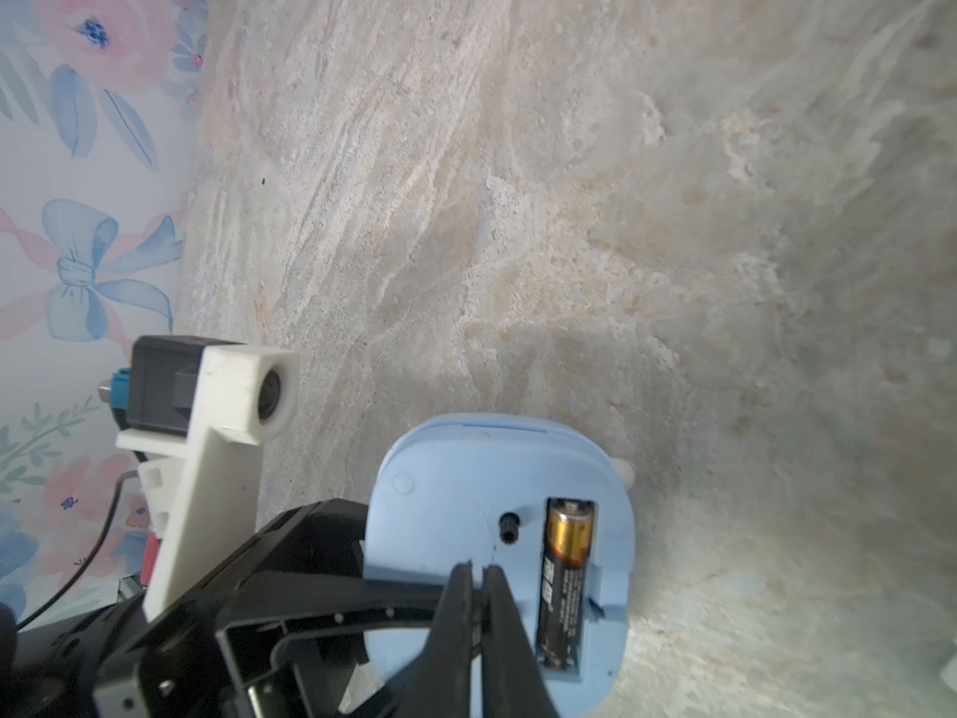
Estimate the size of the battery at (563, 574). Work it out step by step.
True size ≈ 5.0 cm
Endpoints: (554, 668), (572, 499)
Size in the image = √((572 - 554)² + (668 - 499)²) = 170 px
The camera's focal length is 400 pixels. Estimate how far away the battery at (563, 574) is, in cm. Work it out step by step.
Depth = focal length × true size / size in the image = 400 × 5.0 / 170 = 11.8 cm
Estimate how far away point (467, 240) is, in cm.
22.3
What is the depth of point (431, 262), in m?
0.237
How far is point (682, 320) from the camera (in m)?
0.158
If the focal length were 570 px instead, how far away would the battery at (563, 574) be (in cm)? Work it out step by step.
Depth = focal length × true size / size in the image = 570 × 5.0 / 170 = 16.8 cm
